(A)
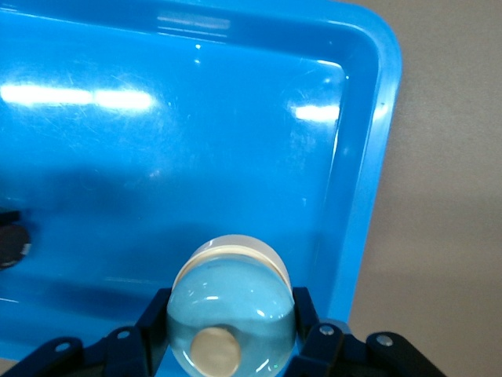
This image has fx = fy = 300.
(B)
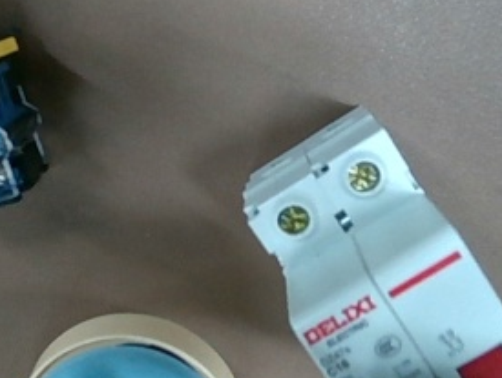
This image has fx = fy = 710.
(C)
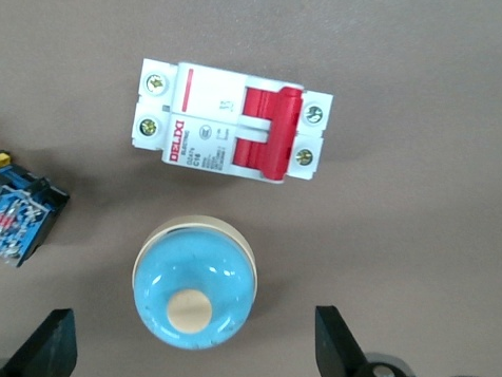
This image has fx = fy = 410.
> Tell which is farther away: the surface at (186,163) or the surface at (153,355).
The surface at (153,355) is deeper.
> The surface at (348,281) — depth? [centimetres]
Approximately 22.8 cm.
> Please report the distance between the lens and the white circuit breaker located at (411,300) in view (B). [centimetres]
13.4 cm, roughly.
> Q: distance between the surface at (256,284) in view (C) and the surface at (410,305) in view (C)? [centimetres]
Approximately 9.0 cm.
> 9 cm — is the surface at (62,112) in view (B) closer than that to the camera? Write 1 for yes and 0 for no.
0
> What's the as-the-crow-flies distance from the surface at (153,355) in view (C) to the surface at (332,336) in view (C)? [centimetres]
~13.7 cm
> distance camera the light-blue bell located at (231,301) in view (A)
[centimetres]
Its depth is about 12.0 cm.
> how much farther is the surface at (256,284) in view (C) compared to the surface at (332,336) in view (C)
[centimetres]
Around 7.8 cm, I think.
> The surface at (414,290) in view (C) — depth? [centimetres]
Estimated at 23.2 cm.
